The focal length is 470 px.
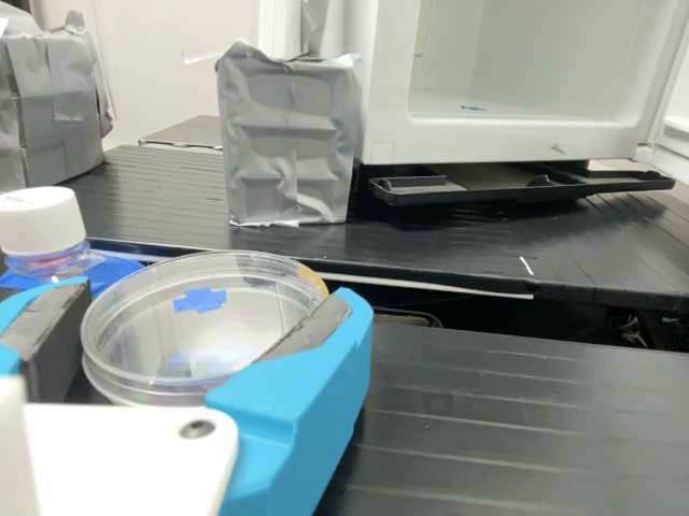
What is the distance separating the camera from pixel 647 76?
0.47 m

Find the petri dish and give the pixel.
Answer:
(116,337)

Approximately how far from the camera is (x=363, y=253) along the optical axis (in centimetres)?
32.2

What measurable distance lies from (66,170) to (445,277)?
1.136 feet

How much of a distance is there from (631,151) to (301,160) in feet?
1.22

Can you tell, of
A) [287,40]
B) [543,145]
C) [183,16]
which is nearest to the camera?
[287,40]

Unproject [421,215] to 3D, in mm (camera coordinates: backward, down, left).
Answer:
(-394, -36, -61)

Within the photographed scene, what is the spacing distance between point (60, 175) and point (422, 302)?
33.3cm

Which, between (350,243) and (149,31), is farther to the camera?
(149,31)

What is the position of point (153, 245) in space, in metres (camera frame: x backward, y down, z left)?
(-0.319, -0.008, 0.132)

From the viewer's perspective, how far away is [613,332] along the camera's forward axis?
0.31 metres

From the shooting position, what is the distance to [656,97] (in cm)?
48.1

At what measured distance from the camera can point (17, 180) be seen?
0.36m

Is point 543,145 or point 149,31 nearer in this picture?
point 543,145

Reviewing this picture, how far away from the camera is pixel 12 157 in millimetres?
352

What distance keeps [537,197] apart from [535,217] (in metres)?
0.02

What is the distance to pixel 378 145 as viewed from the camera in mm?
368

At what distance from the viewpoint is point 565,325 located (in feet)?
1.01
